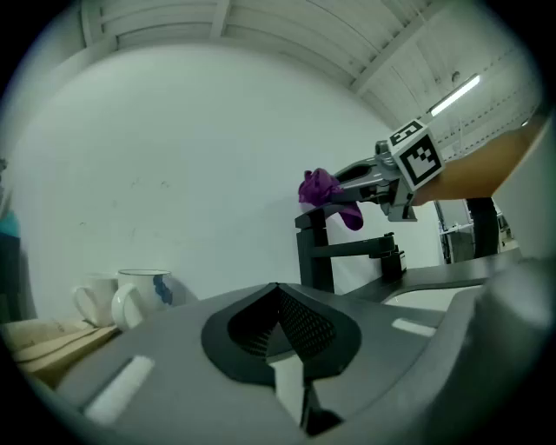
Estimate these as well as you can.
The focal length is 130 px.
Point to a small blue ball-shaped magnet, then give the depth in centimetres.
No small blue ball-shaped magnet visible.
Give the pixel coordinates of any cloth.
(323, 189)
